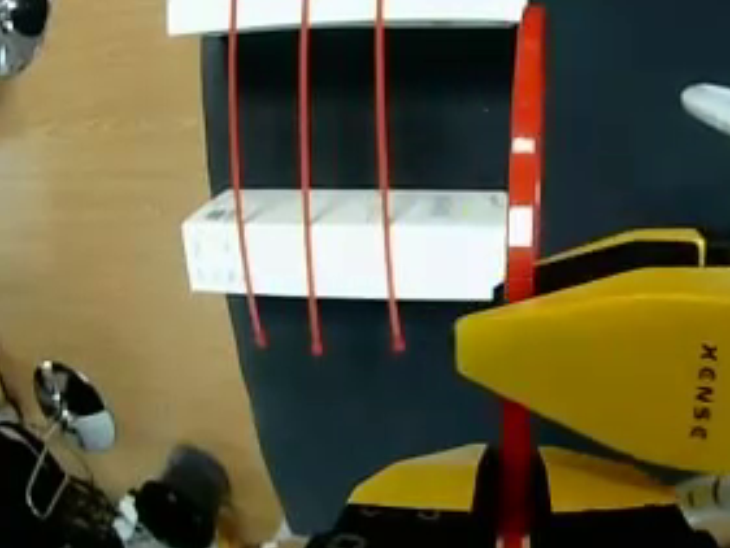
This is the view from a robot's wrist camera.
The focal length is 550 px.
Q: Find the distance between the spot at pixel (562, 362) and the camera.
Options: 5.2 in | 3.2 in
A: 3.2 in
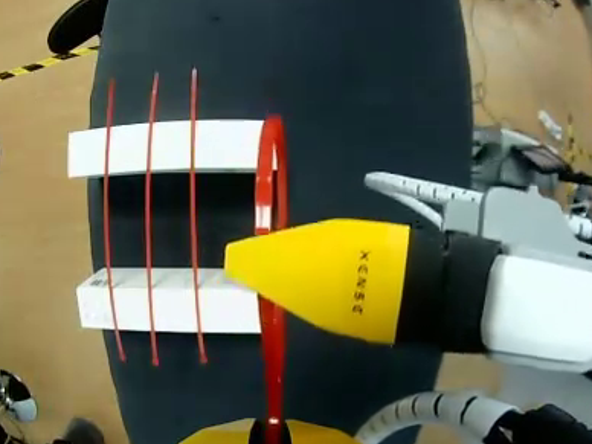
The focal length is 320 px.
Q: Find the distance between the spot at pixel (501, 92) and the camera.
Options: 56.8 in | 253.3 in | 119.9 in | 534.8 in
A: 56.8 in
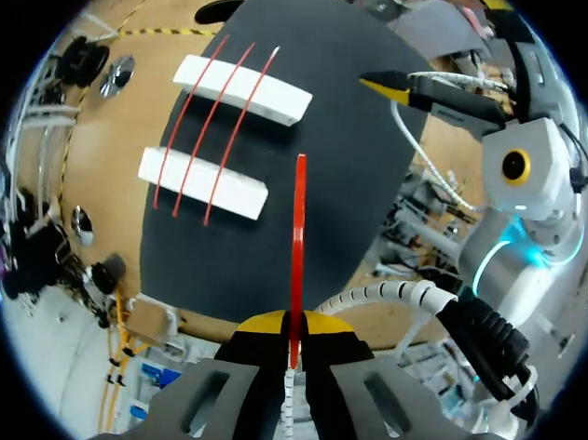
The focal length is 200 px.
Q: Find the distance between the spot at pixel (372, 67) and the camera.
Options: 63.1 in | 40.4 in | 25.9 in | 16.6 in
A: 16.6 in
